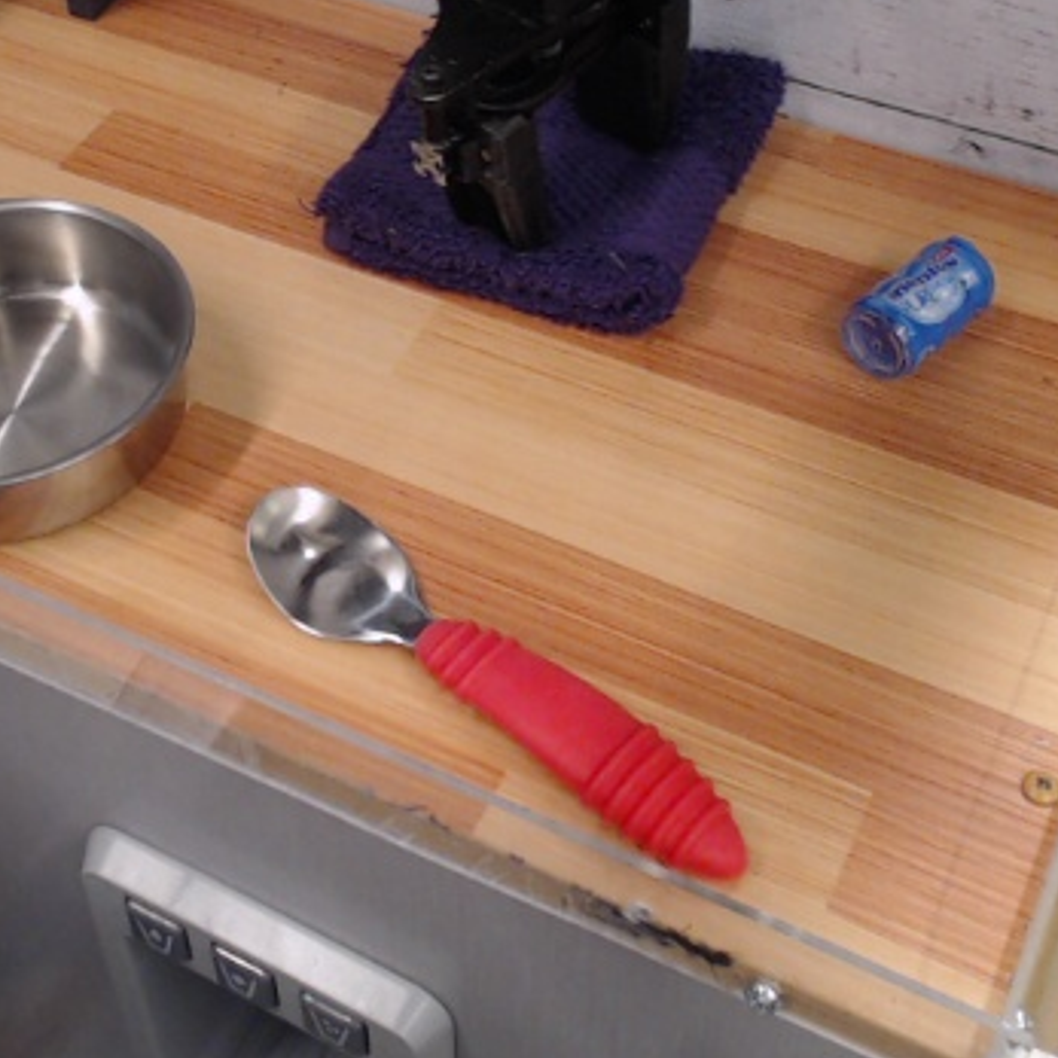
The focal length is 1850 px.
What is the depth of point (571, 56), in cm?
47.4
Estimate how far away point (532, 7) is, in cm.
44.9
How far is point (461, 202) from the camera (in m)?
0.490
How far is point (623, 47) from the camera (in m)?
0.497
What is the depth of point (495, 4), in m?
0.457
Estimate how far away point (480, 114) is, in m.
0.450
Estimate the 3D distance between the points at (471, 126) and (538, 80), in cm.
2.7
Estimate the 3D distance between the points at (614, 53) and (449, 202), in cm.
6.3
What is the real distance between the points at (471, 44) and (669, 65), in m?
0.074
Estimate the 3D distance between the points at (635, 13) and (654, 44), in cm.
0.9
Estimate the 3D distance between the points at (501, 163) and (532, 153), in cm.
1.1
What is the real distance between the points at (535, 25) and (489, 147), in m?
0.031
